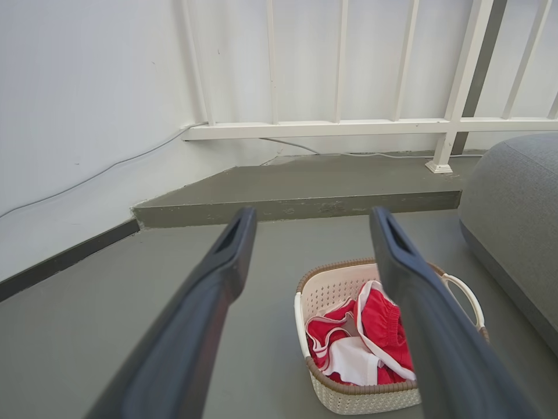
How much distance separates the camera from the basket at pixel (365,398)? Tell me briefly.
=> From the lens, the basket at pixel (365,398) is about 15.4 in away.
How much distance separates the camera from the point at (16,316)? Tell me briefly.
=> From the lens, the point at (16,316) is about 26.0 in away.
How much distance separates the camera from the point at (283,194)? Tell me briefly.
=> From the lens, the point at (283,194) is about 35.1 in away.
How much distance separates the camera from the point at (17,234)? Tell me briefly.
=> From the lens, the point at (17,234) is about 26.6 in away.
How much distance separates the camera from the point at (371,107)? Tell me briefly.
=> From the lens, the point at (371,107) is about 42.5 in away.
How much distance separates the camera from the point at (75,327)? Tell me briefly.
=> From the lens, the point at (75,327) is about 24.8 in away.
